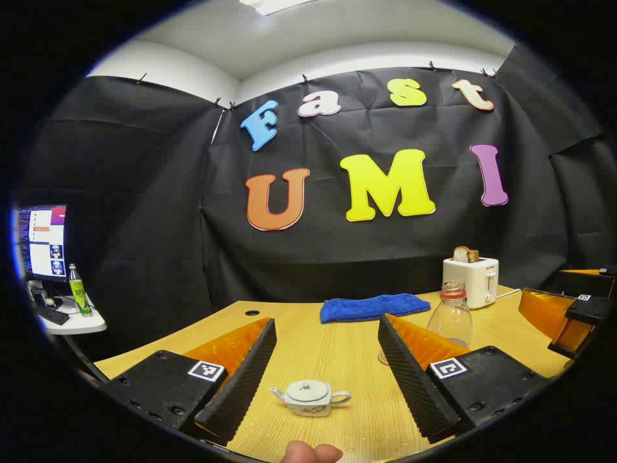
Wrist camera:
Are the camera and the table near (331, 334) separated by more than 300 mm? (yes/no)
Yes.
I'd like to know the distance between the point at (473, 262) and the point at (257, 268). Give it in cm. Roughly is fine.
81
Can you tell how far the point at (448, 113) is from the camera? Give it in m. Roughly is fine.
0.68
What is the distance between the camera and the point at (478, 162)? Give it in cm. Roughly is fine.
60
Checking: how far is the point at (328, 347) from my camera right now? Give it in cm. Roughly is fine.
39
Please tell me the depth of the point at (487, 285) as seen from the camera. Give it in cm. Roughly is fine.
39
